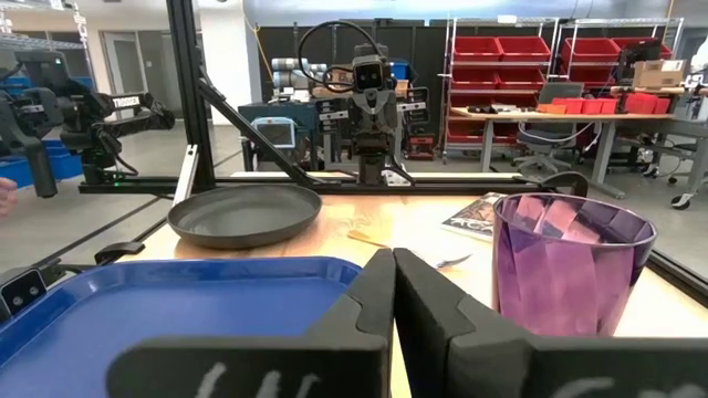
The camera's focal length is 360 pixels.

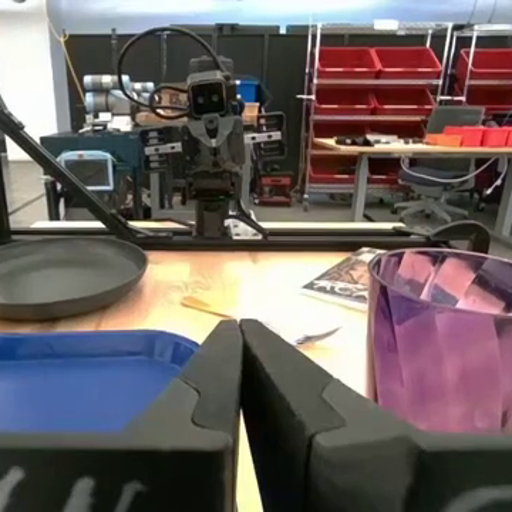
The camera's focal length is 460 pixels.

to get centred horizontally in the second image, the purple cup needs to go left.
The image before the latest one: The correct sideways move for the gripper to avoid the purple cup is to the left.
